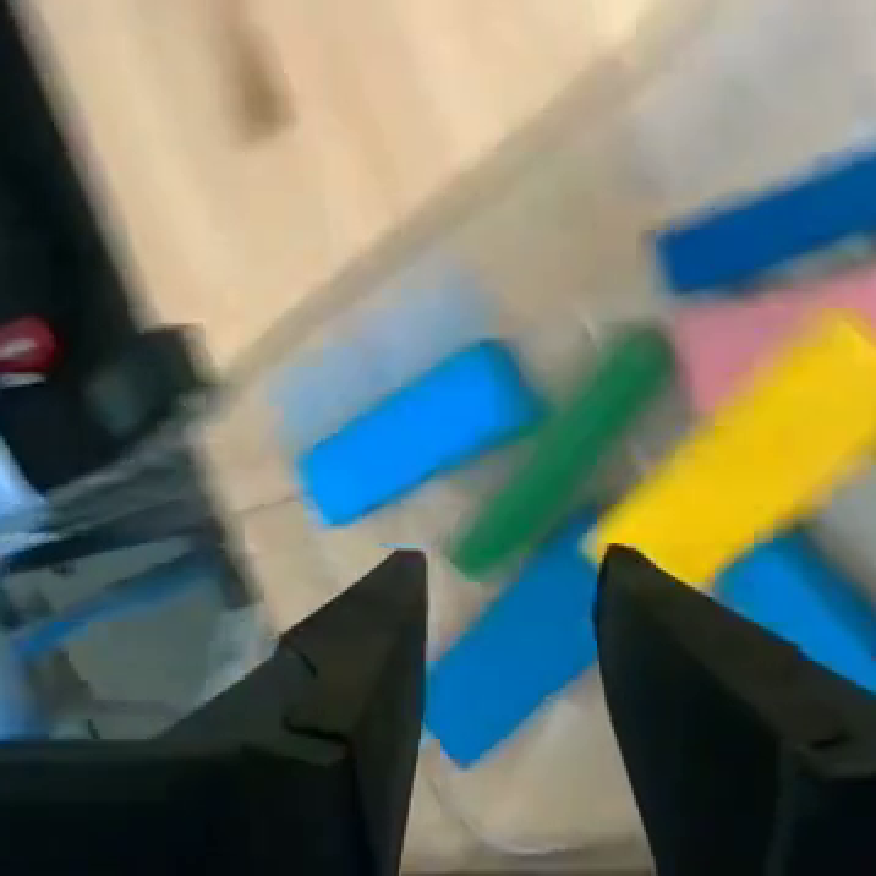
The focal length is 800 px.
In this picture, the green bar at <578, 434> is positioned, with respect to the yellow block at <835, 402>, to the left.
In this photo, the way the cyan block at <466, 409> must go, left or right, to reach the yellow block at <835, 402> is right.
